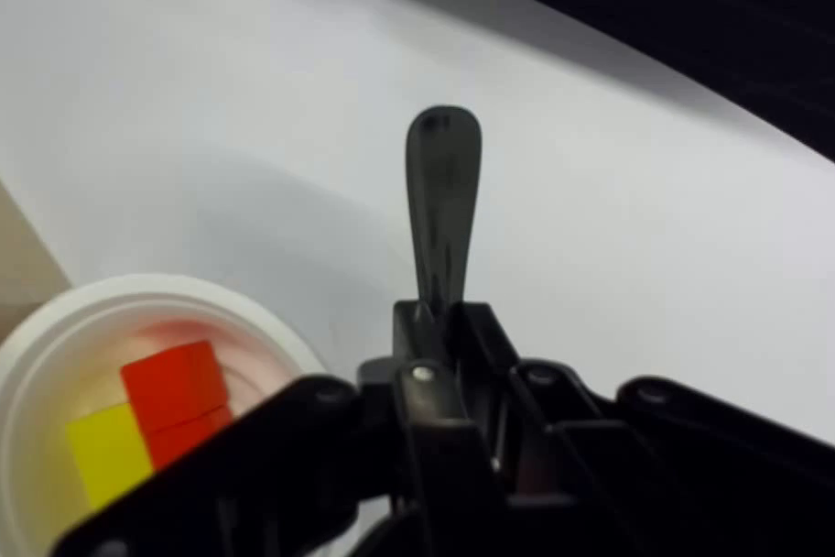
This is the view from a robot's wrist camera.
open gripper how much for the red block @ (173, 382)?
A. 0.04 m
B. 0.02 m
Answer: A
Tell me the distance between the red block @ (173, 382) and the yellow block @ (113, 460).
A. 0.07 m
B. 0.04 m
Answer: B
